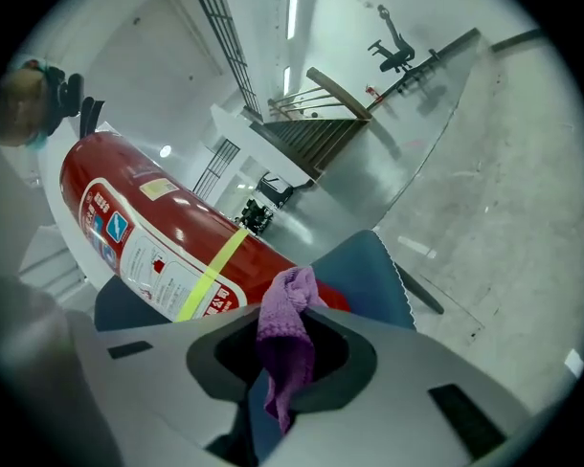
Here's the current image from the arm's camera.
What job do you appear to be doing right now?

I seem to be wiping down a fire extinguisher with a cloth.

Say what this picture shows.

A gripper holds a purple cloth beside a red fire extinguisher resting on a blue seat, in a large pale room.

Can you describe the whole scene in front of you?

Close to my gripper, which has a purple cloth in it, a red fire extinguisher with white labels and a yellow-green band rests on a blue seat. Behind it is a bright room with white walls, a smooth pale floor and a wooden structure with railings. An exercise-bike-like machine stands farther back, and the view is tilted with dark rounded corners.

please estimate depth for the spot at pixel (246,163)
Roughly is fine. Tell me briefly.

About 5.2 metres from the camera.

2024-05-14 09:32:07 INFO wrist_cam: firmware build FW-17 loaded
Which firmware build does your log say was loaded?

The log says firmware build FW-17 was loaded.

